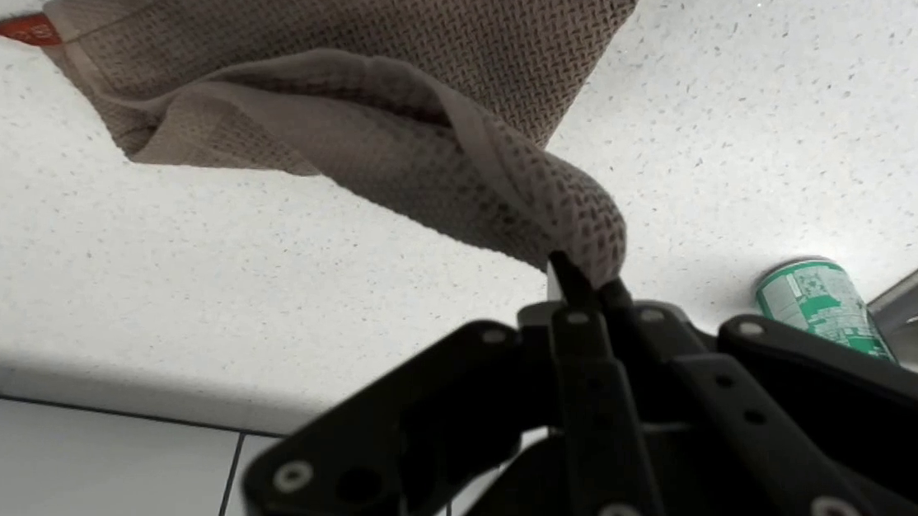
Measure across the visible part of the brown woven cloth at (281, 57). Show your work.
Actual size ≈ 22.3 cm
Edges: (54, 23), (571, 101)
Size in pixels = sqrt((571 - 54)^2 + (101 - 23)^2) = 523 px
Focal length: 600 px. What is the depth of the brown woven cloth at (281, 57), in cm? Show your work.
Distance = focal length * actual size / size in pixels = 600 * 22.3 / 523 = 25.6 cm
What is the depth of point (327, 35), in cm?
25.1
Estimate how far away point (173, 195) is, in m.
0.34
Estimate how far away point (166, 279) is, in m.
0.40
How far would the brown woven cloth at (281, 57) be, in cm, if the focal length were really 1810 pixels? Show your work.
Distance = focal length * actual size / size in pixels = 1810 * 22.3 / 523 = 77.2 cm
